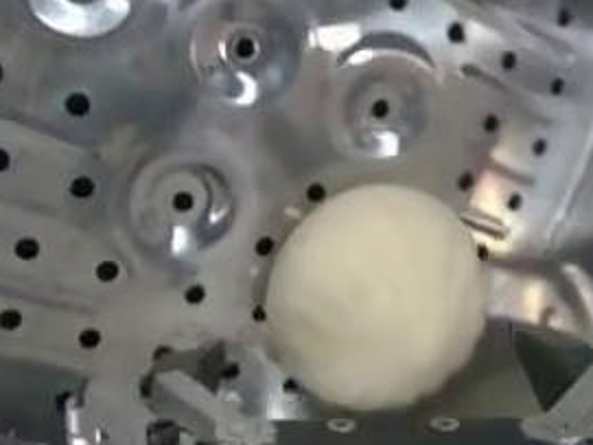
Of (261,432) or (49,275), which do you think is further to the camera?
(49,275)

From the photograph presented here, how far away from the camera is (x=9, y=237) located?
0.720 feet

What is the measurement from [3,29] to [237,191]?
82 millimetres

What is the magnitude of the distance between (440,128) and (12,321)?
152 millimetres

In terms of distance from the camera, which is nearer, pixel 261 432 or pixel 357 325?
pixel 261 432

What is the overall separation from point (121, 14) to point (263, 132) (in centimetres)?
5.5

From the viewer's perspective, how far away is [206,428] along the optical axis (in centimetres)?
15.8

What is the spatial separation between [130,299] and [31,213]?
0.041 metres

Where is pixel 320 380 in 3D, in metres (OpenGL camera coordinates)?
(0.009, -0.054, -0.254)

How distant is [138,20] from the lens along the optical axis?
20.8cm

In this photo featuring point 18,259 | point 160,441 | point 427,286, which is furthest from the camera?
point 427,286

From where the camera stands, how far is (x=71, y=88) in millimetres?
209

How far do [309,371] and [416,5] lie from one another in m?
0.130

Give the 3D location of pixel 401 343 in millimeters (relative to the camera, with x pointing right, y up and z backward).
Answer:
(36, -41, -248)

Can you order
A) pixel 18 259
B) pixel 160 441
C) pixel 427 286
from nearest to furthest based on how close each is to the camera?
pixel 160 441 → pixel 18 259 → pixel 427 286

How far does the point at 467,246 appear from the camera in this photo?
25.4 centimetres

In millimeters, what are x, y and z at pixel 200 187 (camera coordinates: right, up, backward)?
(-30, 11, -229)

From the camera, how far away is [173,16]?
210mm

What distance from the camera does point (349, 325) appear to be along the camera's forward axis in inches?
9.78

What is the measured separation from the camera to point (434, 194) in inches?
9.94

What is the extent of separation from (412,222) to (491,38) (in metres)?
0.069

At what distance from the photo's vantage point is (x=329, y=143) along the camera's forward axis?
0.236m
